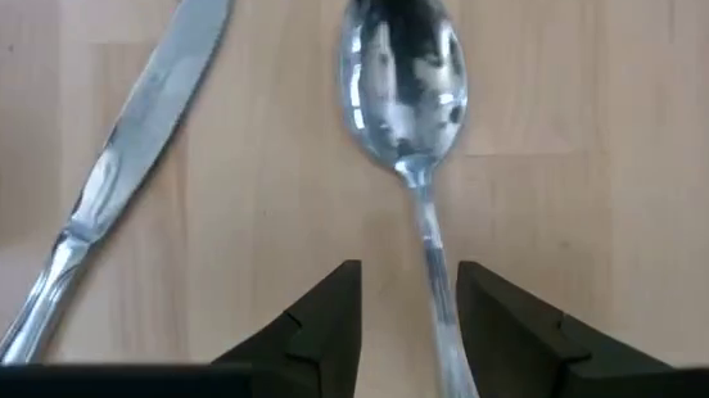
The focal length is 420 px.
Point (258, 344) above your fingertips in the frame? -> No
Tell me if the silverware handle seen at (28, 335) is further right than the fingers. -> No
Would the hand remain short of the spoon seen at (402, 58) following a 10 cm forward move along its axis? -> No
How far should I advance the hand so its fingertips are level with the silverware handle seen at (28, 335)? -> Approximately 27 mm
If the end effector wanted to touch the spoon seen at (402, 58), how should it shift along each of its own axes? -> 1 mm to the left; 55 mm up; 45 mm forward
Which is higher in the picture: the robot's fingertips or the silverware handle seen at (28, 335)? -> The robot's fingertips
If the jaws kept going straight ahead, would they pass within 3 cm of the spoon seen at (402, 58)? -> No
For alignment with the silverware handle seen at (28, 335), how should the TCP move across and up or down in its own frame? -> 133 mm to the left; 37 mm down
